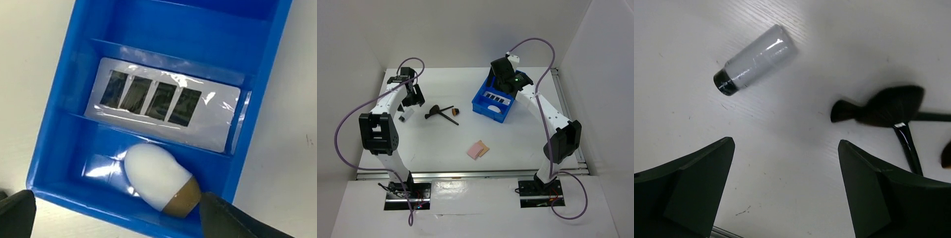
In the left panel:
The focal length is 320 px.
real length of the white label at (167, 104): 16.9 centimetres
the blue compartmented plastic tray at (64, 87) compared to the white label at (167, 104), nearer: The blue compartmented plastic tray
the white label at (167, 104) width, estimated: 7.5 centimetres
